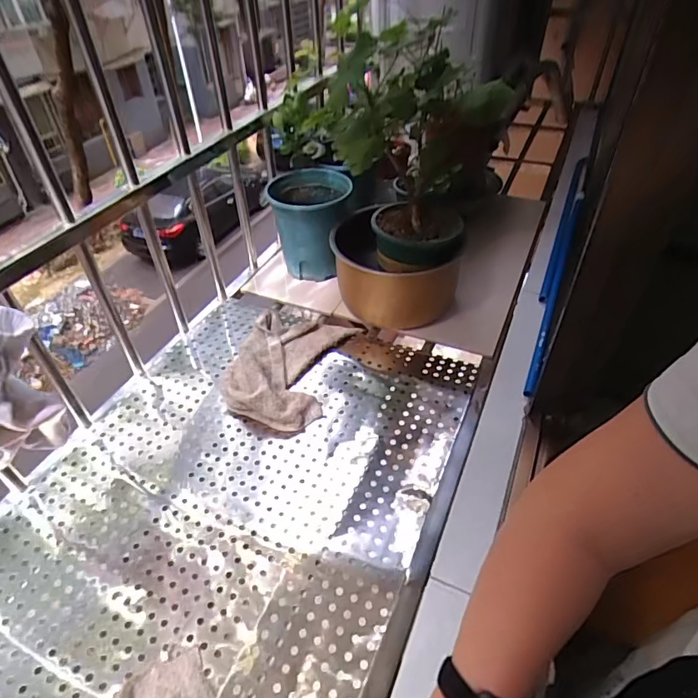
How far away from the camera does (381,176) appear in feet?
3.631

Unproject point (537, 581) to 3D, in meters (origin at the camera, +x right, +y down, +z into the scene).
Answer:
(0.138, 0.171, 0.354)

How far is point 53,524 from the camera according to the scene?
2.014 feet

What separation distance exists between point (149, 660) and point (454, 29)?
1229mm

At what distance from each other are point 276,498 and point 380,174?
776 mm

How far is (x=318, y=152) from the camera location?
932 millimetres

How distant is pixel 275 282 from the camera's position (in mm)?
967

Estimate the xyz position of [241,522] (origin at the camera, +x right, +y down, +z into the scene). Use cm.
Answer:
(-13.5, 21.9, 60.9)

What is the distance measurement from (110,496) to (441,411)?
0.476 m

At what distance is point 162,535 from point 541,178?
4.413ft

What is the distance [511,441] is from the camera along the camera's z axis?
2.205ft

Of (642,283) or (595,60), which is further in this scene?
(595,60)

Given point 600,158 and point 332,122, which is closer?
point 332,122

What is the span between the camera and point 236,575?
56.2 centimetres

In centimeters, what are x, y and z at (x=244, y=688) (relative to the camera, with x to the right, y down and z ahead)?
(-10.4, 33.9, 48.2)

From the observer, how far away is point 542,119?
177.4 cm

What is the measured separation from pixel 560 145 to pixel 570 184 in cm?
42.5

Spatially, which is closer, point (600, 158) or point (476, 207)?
point (476, 207)

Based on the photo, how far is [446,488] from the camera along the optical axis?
62.6cm

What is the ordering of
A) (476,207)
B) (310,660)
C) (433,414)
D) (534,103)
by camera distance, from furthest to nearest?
(534,103) > (476,207) > (433,414) > (310,660)

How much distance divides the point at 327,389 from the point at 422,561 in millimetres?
295

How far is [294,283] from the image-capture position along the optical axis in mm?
968

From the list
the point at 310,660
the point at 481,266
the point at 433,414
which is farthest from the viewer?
the point at 481,266
